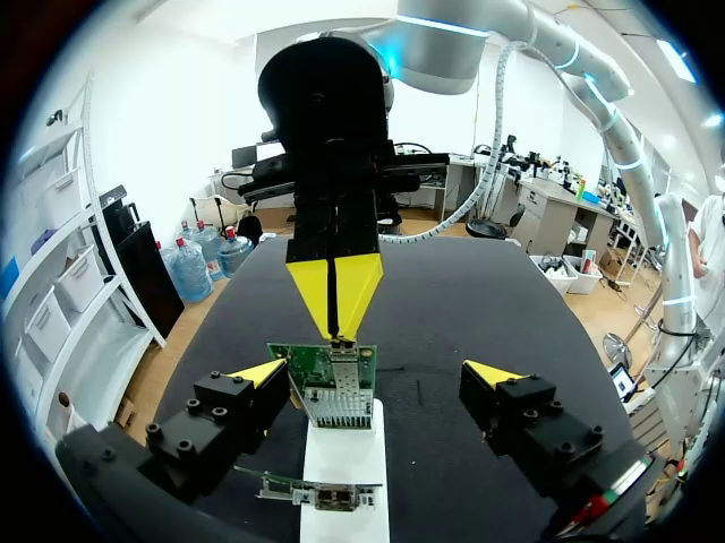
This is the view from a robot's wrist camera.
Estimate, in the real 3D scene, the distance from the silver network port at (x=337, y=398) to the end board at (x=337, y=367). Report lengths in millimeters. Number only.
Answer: 47
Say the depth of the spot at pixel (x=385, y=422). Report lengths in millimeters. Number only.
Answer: 223
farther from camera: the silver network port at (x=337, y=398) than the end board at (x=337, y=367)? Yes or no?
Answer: yes
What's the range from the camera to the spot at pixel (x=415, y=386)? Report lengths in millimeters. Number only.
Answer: 262
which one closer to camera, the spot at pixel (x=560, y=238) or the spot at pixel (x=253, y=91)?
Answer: spot at pixel (x=560, y=238)
